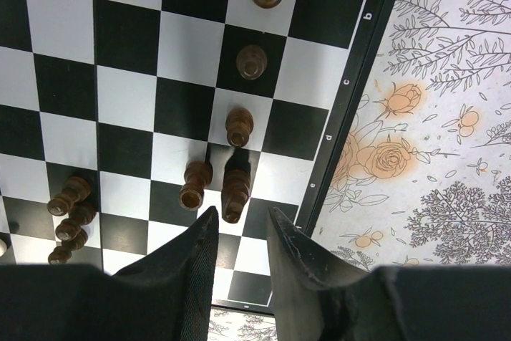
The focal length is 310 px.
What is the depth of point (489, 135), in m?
0.190
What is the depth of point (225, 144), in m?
0.179
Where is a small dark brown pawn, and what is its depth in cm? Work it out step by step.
Location: (251, 61)
Endpoints: (236, 62), (266, 62)
Span in pixels = 266 − 236 = 30 px
Physical span ≈ 1.4 cm
Depth = focal length × physical span / span in pixels = 310 × 1.4 / 30 = 14.5 cm
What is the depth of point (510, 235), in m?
0.224
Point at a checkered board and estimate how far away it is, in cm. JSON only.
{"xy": [101, 92], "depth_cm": 16.7}
